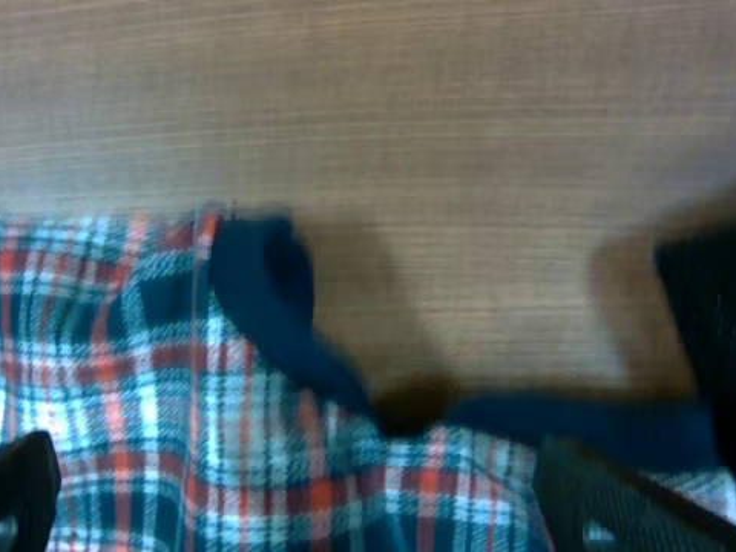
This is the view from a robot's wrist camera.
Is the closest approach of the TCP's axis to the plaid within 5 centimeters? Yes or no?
No

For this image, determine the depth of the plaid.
18.6 centimeters

